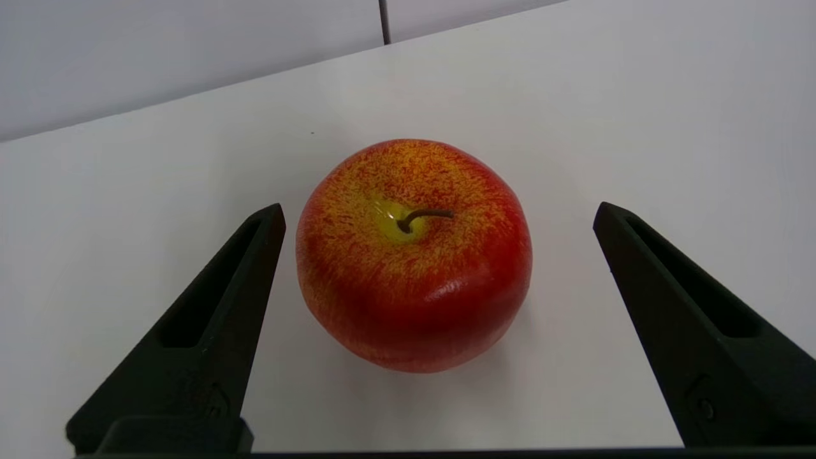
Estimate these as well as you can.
- need width of the apple
a. 23 millimetres b. 141 millimetres c. 42 millimetres d. 77 millimetres
- d.
- distance camera the apple
a. 417 millimetres b. 120 millimetres c. 224 millimetres
- b.
